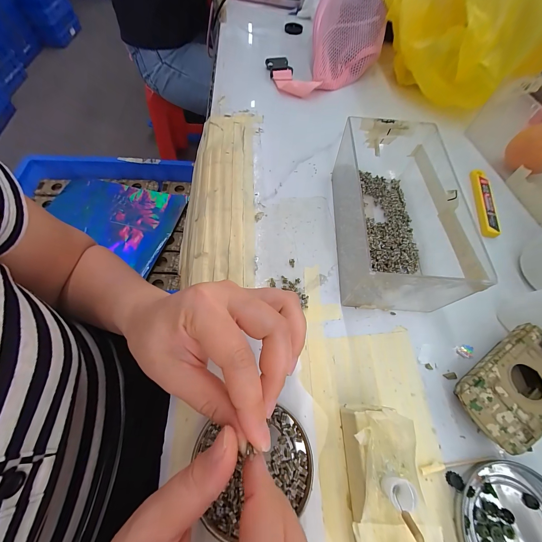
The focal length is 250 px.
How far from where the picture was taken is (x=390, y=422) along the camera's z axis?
15.6cm

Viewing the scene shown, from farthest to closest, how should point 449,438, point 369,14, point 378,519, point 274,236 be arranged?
1. point 369,14
2. point 274,236
3. point 449,438
4. point 378,519

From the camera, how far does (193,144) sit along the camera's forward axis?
1376 mm

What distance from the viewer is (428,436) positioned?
0.613 feet

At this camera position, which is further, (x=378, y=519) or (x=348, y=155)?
(x=348, y=155)

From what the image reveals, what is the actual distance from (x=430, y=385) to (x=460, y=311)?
78 mm

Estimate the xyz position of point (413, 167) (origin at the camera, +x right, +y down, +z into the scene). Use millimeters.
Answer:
(166, -120, 289)

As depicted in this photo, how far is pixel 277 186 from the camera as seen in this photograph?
0.299 meters

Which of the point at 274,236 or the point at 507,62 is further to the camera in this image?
the point at 507,62

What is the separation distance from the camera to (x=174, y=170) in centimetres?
63.7

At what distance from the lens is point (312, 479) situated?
0.539 ft

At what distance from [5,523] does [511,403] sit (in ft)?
1.072

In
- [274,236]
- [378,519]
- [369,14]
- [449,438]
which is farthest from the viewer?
[369,14]

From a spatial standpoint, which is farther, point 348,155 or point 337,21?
point 337,21

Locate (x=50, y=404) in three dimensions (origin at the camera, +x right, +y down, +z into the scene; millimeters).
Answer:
(-152, 92, 171)

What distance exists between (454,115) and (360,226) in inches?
11.36

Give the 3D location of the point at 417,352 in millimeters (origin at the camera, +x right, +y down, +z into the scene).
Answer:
(127, 71, 215)

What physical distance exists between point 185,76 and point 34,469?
0.948 m

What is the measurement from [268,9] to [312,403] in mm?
737

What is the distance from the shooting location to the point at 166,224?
59.9 centimetres

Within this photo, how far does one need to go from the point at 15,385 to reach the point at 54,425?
4.3 centimetres

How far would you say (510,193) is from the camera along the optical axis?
307mm

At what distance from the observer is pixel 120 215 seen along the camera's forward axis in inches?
23.92
